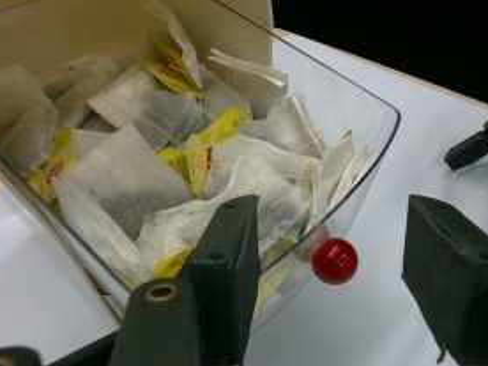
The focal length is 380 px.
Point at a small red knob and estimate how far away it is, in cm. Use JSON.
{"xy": [335, 262], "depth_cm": 13.8}
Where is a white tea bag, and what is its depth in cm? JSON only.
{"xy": [87, 218], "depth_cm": 13.4}
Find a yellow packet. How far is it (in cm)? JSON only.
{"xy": [220, 131], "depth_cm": 17.8}
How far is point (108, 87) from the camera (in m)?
0.178
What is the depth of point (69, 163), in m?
0.154
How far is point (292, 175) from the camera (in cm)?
16.8
